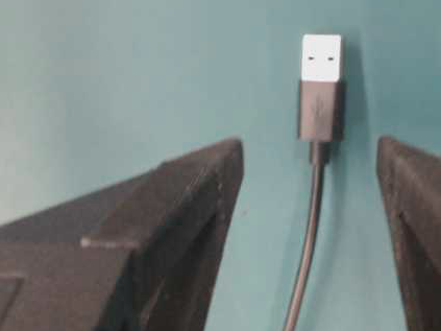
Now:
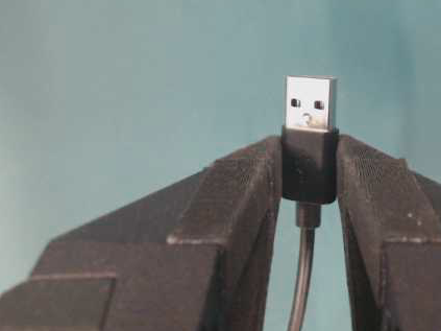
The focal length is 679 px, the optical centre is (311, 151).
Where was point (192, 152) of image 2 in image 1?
[158, 134]
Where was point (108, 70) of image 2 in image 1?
[71, 54]
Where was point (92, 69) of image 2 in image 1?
[54, 54]
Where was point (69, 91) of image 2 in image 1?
[33, 77]
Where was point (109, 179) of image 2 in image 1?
[76, 165]
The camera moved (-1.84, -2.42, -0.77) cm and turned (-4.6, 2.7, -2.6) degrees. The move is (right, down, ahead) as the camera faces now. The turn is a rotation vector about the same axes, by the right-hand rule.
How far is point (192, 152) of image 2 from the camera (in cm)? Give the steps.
Same point in image 1: (158, 134)
Lens distortion: small
Without the rotation = (158, 134) rotated by (4.6, -2.7, 2.6) degrees = (125, 71)
Disparity in y = 71 - 152 = -81 px
Pixels from centre = 71 - 151 = -80 px
Depth = (focal length · move down - pixels from centre · move ahead) / disparity = (679 · (-2.42) - (-80) · (-0.77)) / (-81) = (-1643.18 - 61.6) / (-81) = -1704.78 / (-81) = 21.0 cm
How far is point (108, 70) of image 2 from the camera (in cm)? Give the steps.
Same point in image 1: (71, 54)
Lens distortion: small
Without the rotation = (71, 54) rotated by (4.6, -2.7, 2.6) degrees = (36, -17)
Disparity in y = -17 - 70 = -87 px
Pixels from centre = -17 - 151 = -168 px
Depth = (focal length · move down - pixels from centre · move ahead) / disparity = (679 · (-2.42) - (-168) · (-0.77)) / (-87) = (-1643.18 - 129.36) / (-87) = -1772.54 / (-87) = 20.4 cm
